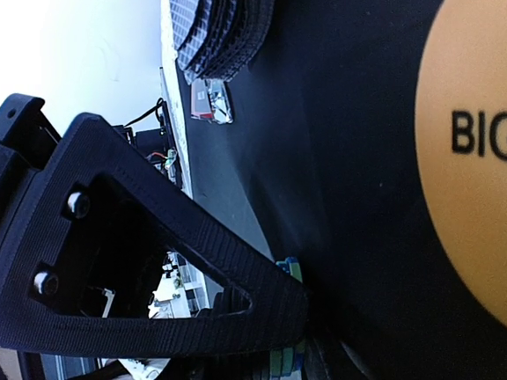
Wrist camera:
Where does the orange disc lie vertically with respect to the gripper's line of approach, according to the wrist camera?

8.3 centimetres up.

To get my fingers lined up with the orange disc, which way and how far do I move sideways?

2.7 centimetres to the right.

